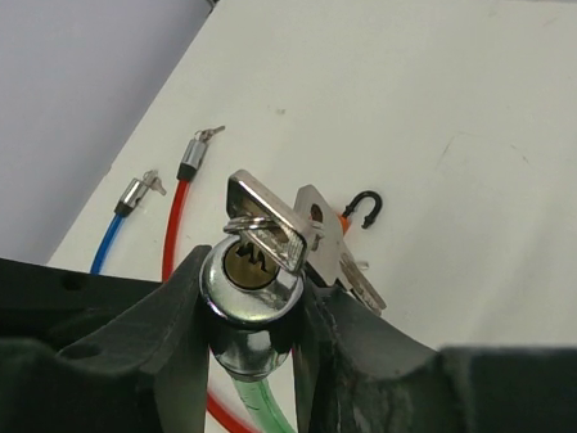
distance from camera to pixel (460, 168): 20 in
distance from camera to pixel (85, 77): 32 in
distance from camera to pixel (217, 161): 27 in
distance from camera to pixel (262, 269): 5 in
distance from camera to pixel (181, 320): 4 in
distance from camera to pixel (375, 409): 2 in
